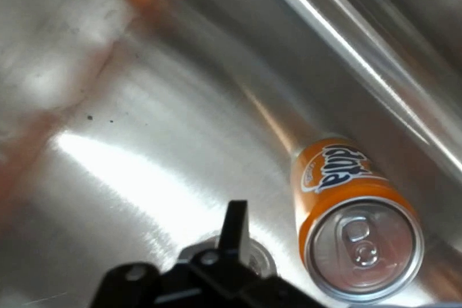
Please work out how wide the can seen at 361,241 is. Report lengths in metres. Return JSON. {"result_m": 0.048}
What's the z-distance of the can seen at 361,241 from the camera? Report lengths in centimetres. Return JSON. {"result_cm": 17.9}
